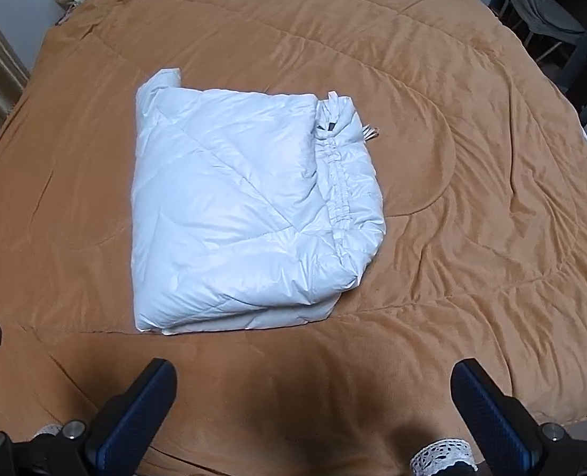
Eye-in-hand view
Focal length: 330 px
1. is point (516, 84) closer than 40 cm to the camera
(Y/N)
N
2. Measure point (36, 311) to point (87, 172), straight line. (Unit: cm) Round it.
27 cm
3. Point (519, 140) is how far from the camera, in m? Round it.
0.49 m
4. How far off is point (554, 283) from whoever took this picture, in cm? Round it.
39 cm
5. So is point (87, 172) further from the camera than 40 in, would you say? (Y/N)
N
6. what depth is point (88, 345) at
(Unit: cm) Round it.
39 cm
